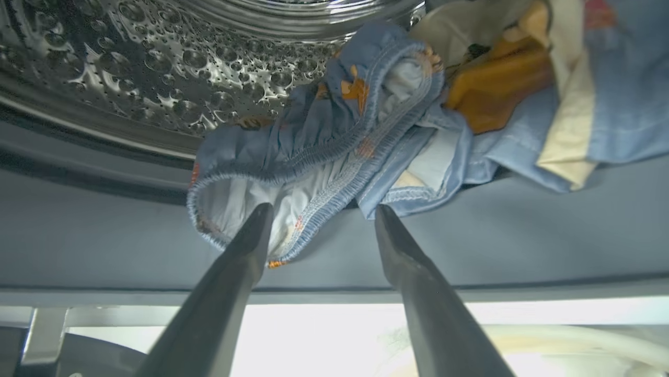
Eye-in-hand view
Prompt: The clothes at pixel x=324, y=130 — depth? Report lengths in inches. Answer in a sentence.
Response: The range from the camera to the clothes at pixel x=324, y=130 is 6.9 inches.

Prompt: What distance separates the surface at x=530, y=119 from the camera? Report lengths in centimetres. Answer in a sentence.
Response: From the viewpoint of this photo, the surface at x=530, y=119 is 11.9 centimetres away.

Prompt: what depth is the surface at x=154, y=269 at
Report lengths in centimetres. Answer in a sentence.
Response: In camera coordinates, the surface at x=154, y=269 has a depth of 14.0 centimetres.

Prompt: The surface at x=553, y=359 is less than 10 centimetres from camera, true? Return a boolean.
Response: false

